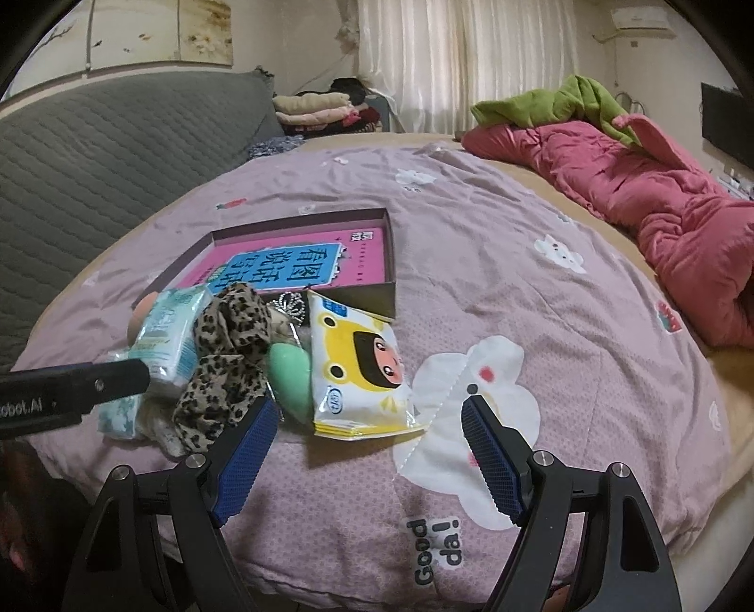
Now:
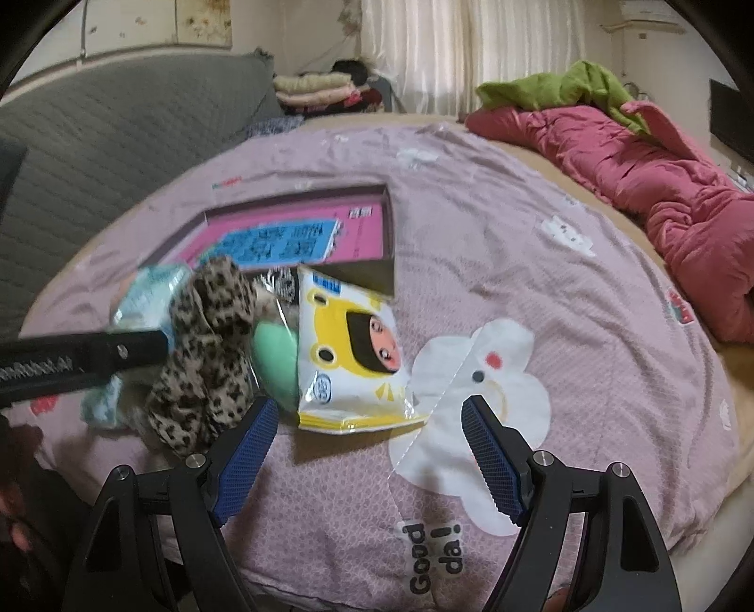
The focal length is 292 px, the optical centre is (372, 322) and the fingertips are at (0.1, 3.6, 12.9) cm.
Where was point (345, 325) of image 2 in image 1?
[352, 344]
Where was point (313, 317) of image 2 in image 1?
[324, 337]
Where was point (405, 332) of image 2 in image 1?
[405, 351]
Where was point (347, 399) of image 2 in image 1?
[356, 410]
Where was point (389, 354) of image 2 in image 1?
[392, 370]
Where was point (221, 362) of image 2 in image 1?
[243, 378]
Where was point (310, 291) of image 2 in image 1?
[320, 314]
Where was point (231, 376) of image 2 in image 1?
[251, 391]
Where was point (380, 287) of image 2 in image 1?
[382, 309]
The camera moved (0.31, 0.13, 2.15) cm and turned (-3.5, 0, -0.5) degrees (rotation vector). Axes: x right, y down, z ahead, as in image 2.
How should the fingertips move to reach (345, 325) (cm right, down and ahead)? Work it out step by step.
Same point in image 1: (352, 344)
Lens distortion: small
Corrected for the turn = (352, 344) rotated by (3.5, 0, 0.5) degrees = (352, 326)
Shift in x = 352 - 345 = 7 px, too small to triangulate
Depth ≈ 17.9 cm
Right of the camera = (x - centre x) · depth / focal length = (345 - 372) · 17.9 / 292 = -1.7 cm
Down from the camera = (y - centre y) · depth / focal length = (325 - 322) · 17.9 / 292 = 0.2 cm
Offset = (right, down, depth) - fingertips = (-1.7, 0.2, 17.9) - (0.1, 3.6, 12.9) = (-1.8, -3.4, 5.0) cm
Is that point where the fingertips would close? no
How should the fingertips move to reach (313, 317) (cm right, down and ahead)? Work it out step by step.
Same point in image 1: (324, 337)
Lens distortion: small
Corrected for the turn = (324, 337) rotated by (3.5, 0, 0.5) degrees = (324, 319)
Shift in x = 324 - 313 = 11 px
Pixels from centre = 324 - 372 = -48 px
Depth = (focal length · move right - pixels from centre · move ahead) / shift = (292 · 0.31 - (-48) · 2.15) / 11 = (90.52 - (-103.2)) / 11 = 193.72 / 11 = 17.6 cm
Right of the camera = (x - centre x) · depth / focal length = (313 - 372) · 17.6 / 292 = -3.6 cm
Down from the camera = (y - centre y) · depth / focal length = (317 - 322) · 17.6 / 292 = -0.3 cm
Offset = (right, down, depth) - fingertips = (-3.6, -0.3, 17.6) - (0.1, 3.6, 12.9) = (-3.7, -3.9, 4.7) cm
Is that point where the fingertips would close? no
